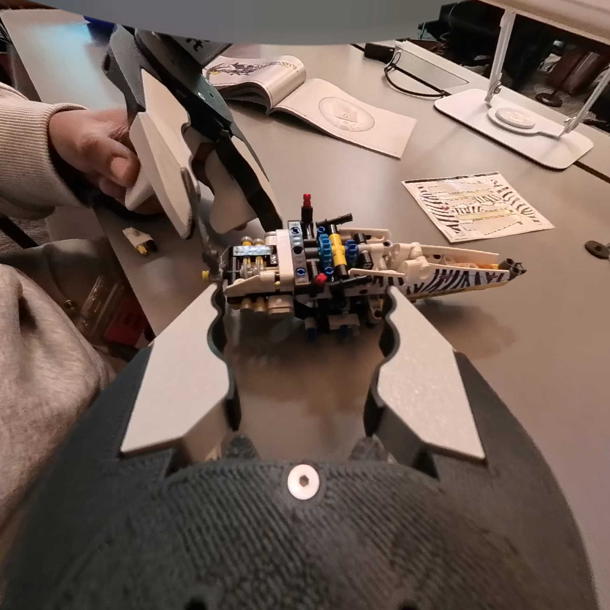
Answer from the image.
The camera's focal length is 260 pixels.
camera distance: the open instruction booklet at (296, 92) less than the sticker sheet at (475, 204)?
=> no
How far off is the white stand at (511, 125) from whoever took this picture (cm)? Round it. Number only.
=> 40
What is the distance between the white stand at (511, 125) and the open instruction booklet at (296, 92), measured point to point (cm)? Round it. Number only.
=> 34
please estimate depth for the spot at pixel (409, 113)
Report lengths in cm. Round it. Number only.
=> 41
